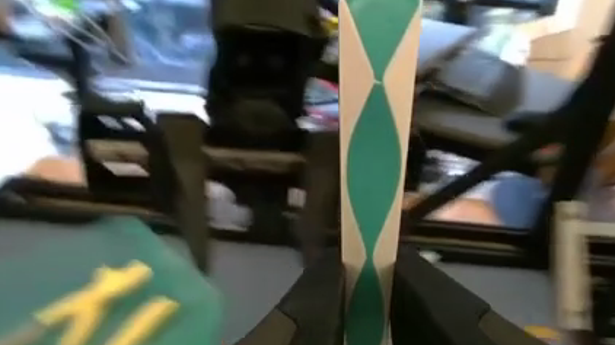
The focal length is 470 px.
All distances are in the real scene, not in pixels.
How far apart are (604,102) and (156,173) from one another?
1.583 feet

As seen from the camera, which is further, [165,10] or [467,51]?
[165,10]

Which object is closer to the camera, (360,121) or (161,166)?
(360,121)

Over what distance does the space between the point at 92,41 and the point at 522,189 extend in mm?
1867

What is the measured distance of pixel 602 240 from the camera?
26.19 inches

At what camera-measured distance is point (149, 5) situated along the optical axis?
3.128m

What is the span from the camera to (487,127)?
2.915ft

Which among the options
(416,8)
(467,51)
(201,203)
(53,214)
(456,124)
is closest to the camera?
(416,8)

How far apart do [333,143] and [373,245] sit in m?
0.161

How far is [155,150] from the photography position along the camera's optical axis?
9.75 inches

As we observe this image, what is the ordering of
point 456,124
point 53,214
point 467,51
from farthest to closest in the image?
point 467,51, point 456,124, point 53,214

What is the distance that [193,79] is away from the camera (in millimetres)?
3358

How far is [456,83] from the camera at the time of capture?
1.004 m

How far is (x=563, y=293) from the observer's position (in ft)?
1.814

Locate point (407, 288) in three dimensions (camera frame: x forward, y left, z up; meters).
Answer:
(0.085, -0.018, -0.021)

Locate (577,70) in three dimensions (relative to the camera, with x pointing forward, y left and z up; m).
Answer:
(2.755, -1.603, 0.605)

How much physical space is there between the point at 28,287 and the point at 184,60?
3.021 meters

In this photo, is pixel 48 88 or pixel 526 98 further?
pixel 48 88

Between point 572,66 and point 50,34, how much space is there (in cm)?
273.5

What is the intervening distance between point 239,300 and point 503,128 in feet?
2.040

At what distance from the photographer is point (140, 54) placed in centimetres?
327.2

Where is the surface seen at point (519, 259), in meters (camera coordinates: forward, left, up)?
(0.615, -0.282, -0.116)

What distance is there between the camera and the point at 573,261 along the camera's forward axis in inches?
21.87
